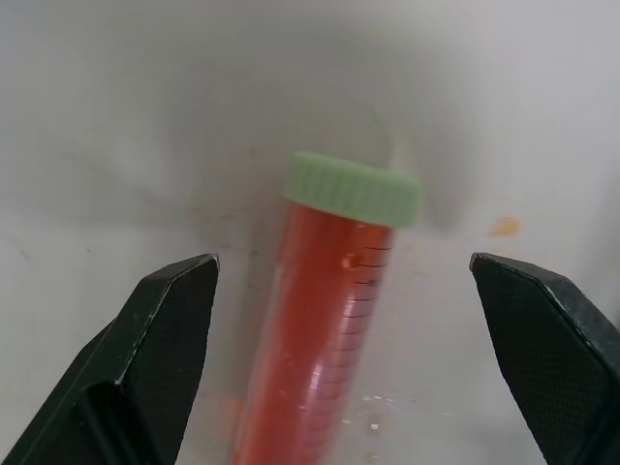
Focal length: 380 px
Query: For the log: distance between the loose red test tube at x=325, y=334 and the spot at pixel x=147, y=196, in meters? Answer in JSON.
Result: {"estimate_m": 0.065}
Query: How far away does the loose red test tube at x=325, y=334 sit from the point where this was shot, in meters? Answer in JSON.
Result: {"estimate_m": 0.103}
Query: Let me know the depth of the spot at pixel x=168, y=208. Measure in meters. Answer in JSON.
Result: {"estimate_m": 0.113}
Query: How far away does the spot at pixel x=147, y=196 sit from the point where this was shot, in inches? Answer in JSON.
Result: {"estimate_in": 4.4}
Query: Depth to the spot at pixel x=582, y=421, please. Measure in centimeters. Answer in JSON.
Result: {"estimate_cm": 6.1}
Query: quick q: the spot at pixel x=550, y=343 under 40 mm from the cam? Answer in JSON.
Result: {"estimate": false}
